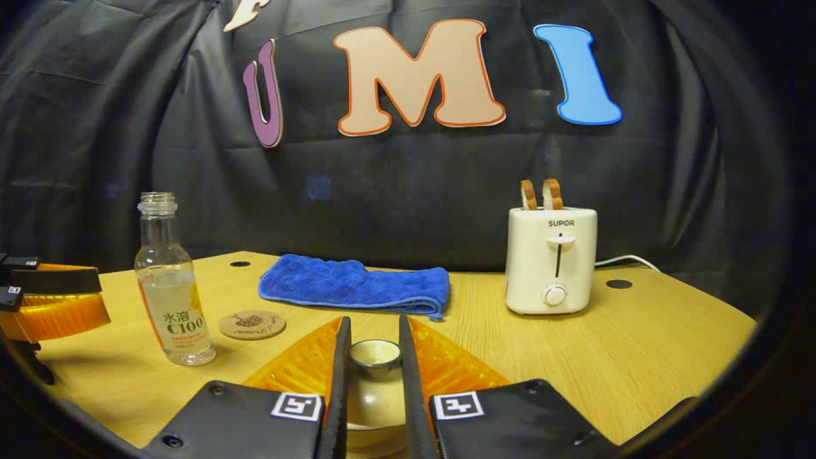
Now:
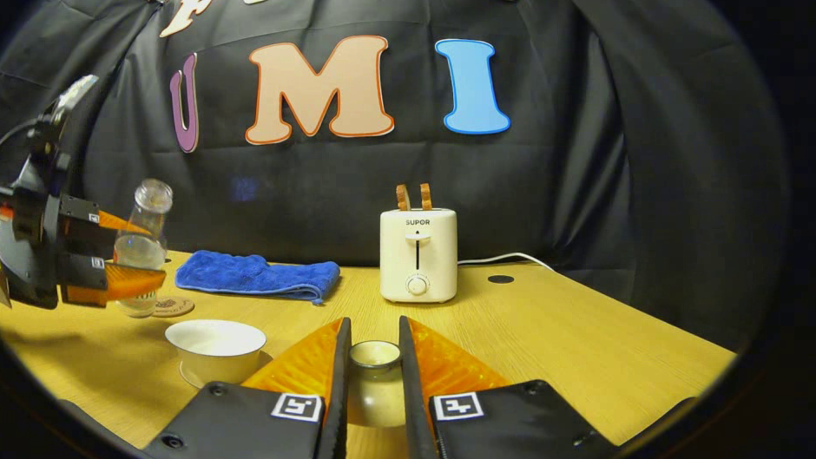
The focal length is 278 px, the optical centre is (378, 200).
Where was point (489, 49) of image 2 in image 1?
[586, 35]
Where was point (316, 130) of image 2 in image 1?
[420, 120]
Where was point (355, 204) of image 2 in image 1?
[463, 202]
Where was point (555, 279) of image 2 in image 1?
[668, 283]
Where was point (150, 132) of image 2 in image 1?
[224, 127]
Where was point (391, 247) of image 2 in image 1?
[525, 252]
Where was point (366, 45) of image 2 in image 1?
[463, 29]
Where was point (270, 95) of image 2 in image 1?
[363, 81]
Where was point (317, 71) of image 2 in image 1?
[413, 56]
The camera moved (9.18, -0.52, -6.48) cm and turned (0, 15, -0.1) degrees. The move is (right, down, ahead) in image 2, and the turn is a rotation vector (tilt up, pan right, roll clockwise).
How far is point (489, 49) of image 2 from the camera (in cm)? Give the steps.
Match in image 1: (586, 35)
Lens distortion: too large to triangulate
Estimated depth ≈ 61.3 cm
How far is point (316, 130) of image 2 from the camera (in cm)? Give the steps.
Match in image 1: (420, 120)
Lens distortion: too large to triangulate
Estimated depth ≈ 66.9 cm
